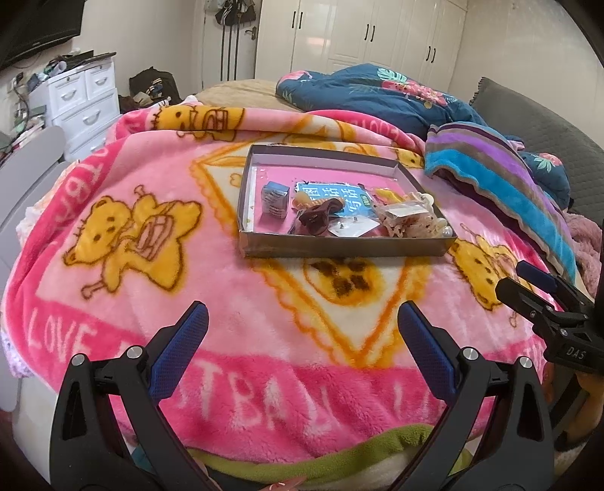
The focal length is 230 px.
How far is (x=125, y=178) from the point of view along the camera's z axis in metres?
0.32

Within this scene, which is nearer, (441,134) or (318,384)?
(318,384)

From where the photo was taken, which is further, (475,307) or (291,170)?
(291,170)

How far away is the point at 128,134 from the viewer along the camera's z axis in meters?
0.37

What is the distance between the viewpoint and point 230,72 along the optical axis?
8.196 feet

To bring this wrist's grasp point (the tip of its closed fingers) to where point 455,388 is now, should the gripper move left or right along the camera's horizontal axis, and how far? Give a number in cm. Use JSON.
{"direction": "right", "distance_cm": 5.1}

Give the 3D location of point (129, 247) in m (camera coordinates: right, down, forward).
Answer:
(-0.212, 0.008, 0.228)

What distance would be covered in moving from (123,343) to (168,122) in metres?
0.45

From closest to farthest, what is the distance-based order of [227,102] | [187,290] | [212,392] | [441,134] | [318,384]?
[212,392]
[318,384]
[187,290]
[441,134]
[227,102]

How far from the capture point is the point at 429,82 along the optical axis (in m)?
2.08

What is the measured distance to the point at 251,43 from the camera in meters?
2.17

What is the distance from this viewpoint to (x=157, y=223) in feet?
0.90

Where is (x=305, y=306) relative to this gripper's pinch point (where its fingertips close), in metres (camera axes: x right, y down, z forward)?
(0.004, 0.031, 0.094)

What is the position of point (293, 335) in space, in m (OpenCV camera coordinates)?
(-0.008, 0.086, 0.199)

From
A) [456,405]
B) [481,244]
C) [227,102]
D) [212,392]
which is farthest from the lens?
[227,102]

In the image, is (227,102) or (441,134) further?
(227,102)

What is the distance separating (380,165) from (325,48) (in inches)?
96.93

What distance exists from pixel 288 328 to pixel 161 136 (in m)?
0.44

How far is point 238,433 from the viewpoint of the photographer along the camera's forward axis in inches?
4.87

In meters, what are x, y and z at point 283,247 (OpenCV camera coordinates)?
(-0.020, 0.007, 0.255)

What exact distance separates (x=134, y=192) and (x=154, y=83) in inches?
77.23

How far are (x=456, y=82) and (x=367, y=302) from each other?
330.4cm

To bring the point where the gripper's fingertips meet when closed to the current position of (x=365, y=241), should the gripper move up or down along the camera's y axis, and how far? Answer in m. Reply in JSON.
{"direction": "up", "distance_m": 0.035}

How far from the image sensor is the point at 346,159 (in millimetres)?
435

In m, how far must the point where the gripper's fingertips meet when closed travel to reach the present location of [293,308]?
0.10

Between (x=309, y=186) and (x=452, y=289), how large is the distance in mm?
275

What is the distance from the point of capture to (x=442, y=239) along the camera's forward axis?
28.5 cm
